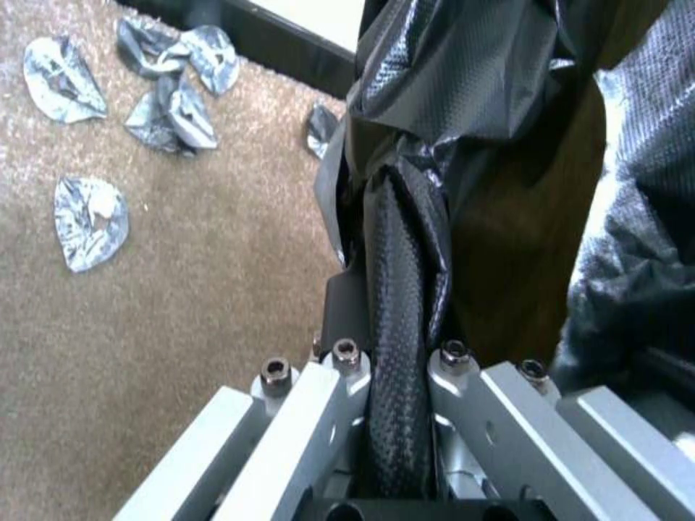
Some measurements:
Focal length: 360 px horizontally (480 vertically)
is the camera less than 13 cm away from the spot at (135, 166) No.
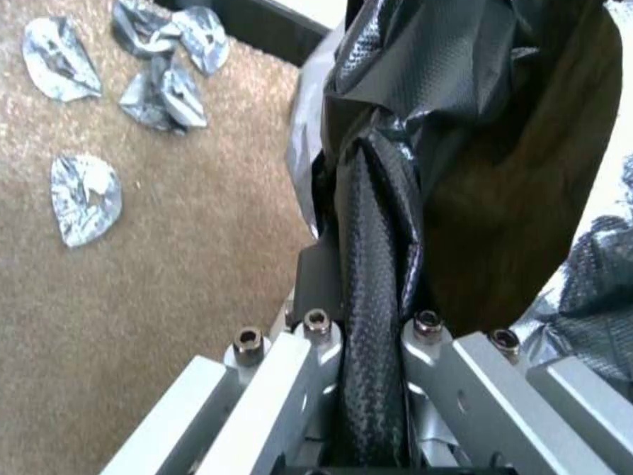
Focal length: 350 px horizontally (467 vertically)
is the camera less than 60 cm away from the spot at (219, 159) Yes.
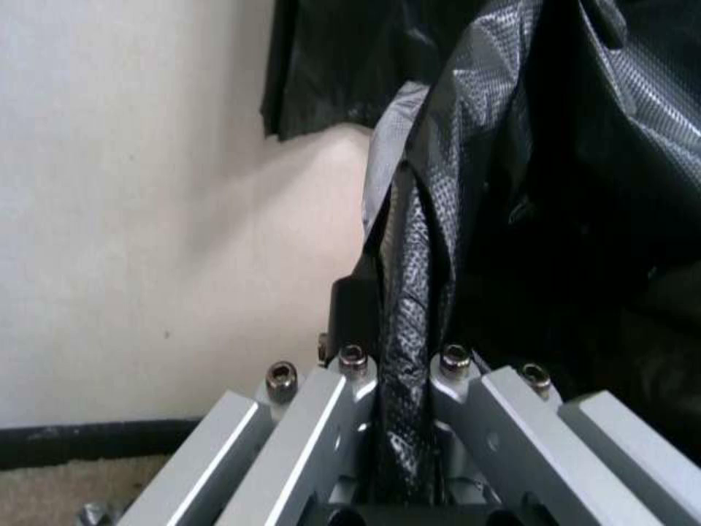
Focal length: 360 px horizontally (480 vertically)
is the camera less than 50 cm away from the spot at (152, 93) Yes.
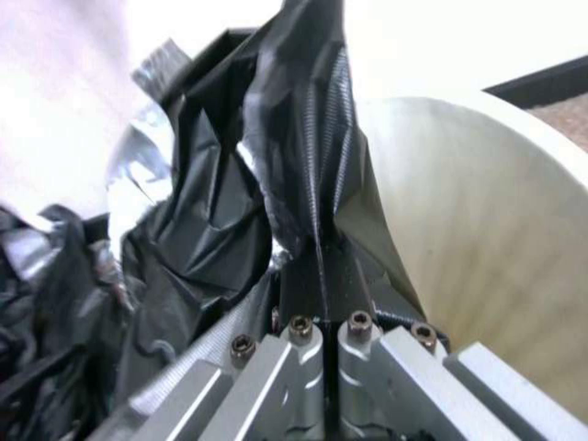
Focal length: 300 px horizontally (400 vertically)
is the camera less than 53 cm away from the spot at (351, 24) Yes.
